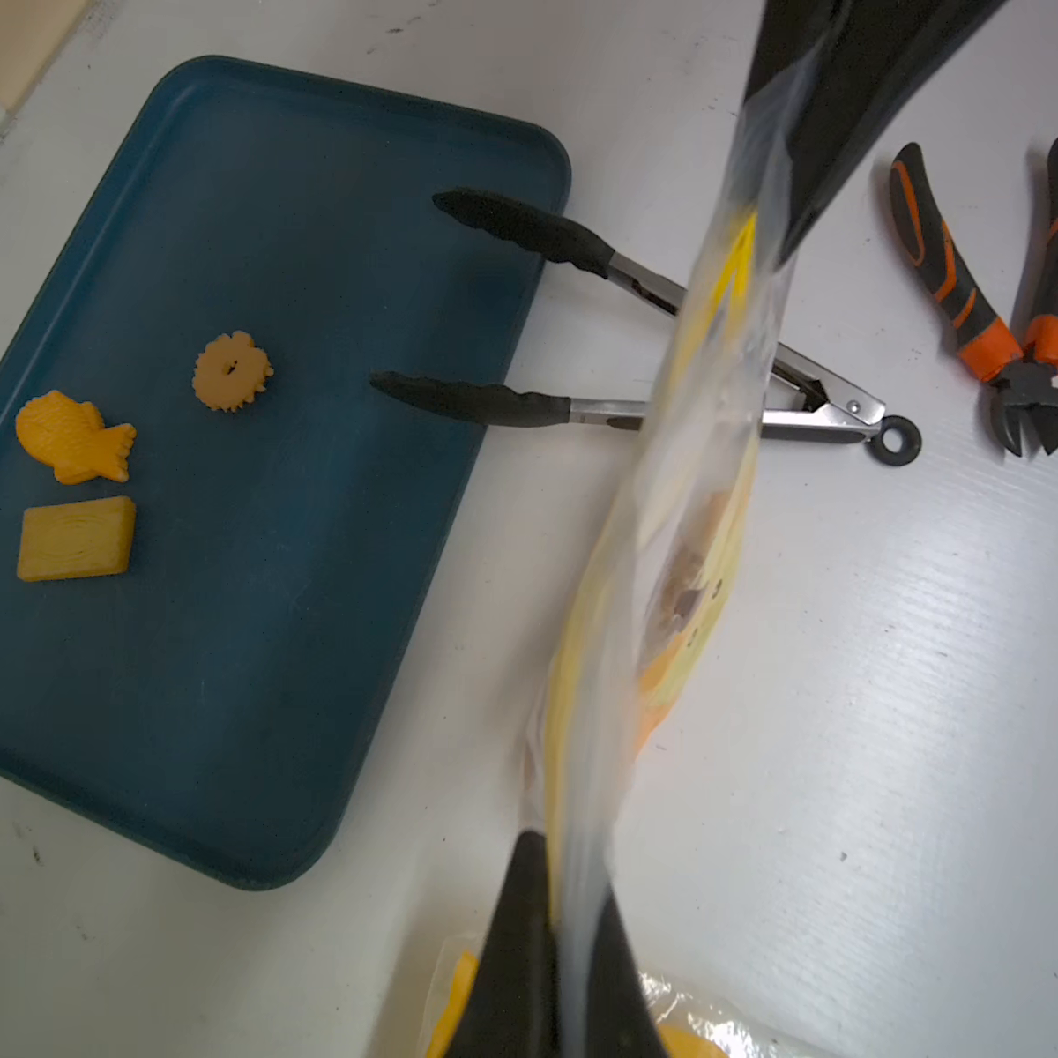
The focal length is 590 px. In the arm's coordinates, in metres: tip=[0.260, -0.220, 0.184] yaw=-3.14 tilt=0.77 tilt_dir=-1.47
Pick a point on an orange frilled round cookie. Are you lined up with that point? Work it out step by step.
Orange frilled round cookie: at (234, 368)
Spot straight below the gripper: (596, 772)
Offset right in the image: about -0.185 m
Offset up in the image: about 0.185 m
Image right, in the arm's axes = (cos(yaw), sin(yaw)) = (cos(-3.14), sin(-3.14)) = (-1.000, -0.002)
Image up, in the arm's axes = (-sin(yaw), cos(yaw)) = (0.002, -1.000)
Move = offset right * image right + offset up * image up = -0.185 * (-1.000, -0.002) + 0.185 * (0.002, -1.000) = (0.185, -0.185) m
Goal = tip + move = (0.260, -0.220) + (0.185, -0.185) = (0.445, -0.405) m
Distance to move = sqrt(0.185^2 + (-0.185)^2) = 0.262 m
Lined up (within 0.02 m)? 0.262 >= 0.02, so no
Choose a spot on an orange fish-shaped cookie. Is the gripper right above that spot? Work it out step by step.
Orange fish-shaped cookie: at (70, 443)
Spot straight below the gripper: (596, 772)
Offset right in the image: about -0.264 m
Offset up in the image: about 0.146 m
Image right, in the arm's axes = (cos(yaw), sin(yaw)) = (cos(-3.14), sin(-3.14)) = (-1.000, -0.002)
Image up, in the arm's axes = (-sin(yaw), cos(yaw)) = (0.002, -1.000)
Move = offset right * image right + offset up * image up = -0.264 * (-1.000, -0.002) + 0.146 * (0.002, -1.000) = (0.264, -0.145) m
Goal = tip + move = (0.260, -0.220) + (0.264, -0.145) = (0.524, -0.365) m
Distance to move = sqrt(0.264^2 + (-0.145)^2) = 0.301 m
Lined up (within 0.02 m)? 0.301 >= 0.02, so no
